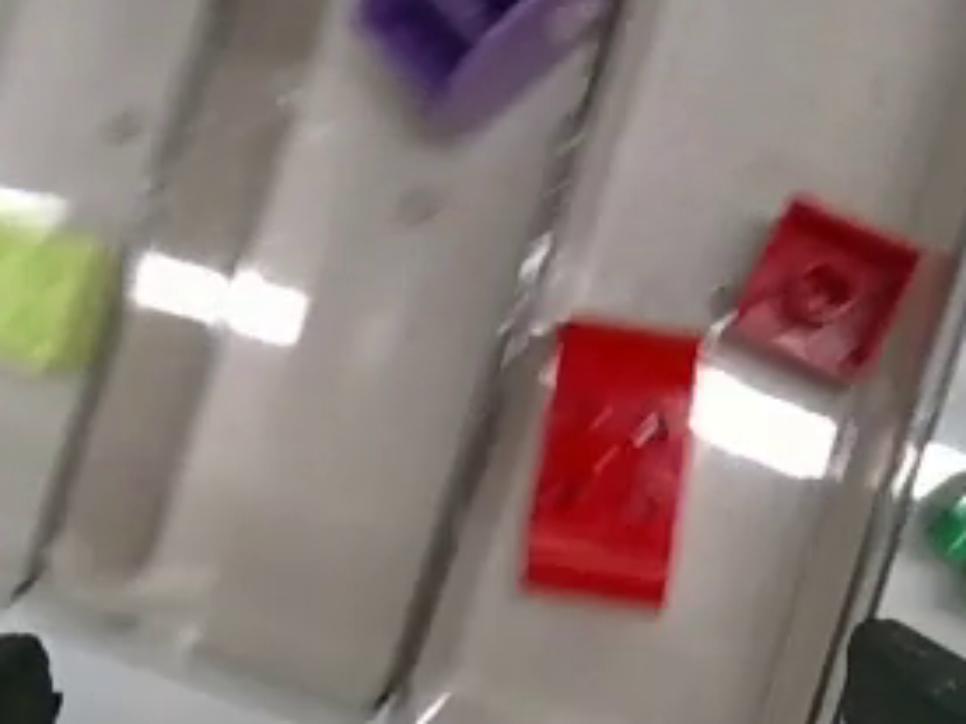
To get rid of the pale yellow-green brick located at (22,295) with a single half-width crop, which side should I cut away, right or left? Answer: Left
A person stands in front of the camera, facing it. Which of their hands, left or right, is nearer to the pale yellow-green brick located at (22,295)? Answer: Right
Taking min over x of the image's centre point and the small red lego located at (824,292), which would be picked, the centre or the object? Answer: The centre
